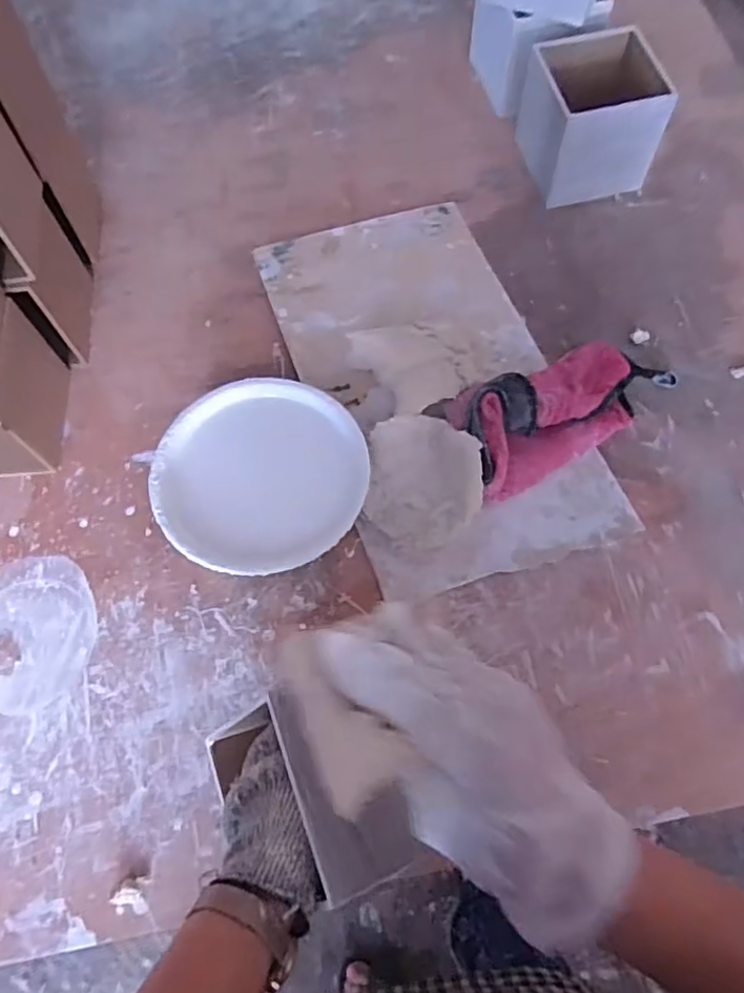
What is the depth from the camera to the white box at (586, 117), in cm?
67.9
